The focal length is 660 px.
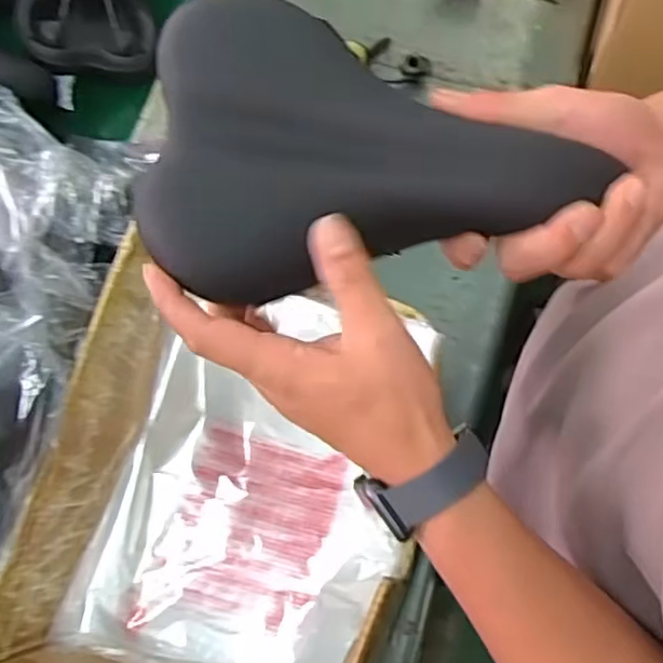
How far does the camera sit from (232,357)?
13.39 inches

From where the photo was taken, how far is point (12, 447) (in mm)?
522

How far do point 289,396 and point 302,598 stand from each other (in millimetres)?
395

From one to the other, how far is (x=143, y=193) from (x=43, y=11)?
68.8 cm

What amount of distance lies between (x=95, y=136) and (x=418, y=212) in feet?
2.24

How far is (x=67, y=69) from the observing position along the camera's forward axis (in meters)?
0.89

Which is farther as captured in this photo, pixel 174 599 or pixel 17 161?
pixel 17 161

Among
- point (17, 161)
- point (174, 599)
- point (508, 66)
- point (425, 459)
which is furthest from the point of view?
point (508, 66)

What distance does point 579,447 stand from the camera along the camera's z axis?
0.36 metres

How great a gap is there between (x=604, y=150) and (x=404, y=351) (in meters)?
0.16

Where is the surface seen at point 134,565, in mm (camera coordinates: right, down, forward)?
(-193, 233, 678)

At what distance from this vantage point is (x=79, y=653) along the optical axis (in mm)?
626

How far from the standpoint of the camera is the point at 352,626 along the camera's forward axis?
24.34 inches

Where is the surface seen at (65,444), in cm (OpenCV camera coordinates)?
(-22.1, 9.6, 58.5)

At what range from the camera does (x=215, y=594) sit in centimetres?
66.9

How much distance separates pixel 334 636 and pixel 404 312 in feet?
1.08

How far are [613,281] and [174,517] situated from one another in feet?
1.69

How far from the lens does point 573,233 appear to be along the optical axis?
328 mm

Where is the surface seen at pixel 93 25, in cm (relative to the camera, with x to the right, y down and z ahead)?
(-29.7, -38.8, 89.7)

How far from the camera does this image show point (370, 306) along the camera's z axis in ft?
1.07

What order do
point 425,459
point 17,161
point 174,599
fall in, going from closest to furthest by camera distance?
point 425,459, point 174,599, point 17,161

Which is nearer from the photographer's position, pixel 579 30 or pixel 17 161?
pixel 17 161

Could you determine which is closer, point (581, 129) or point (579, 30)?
point (581, 129)
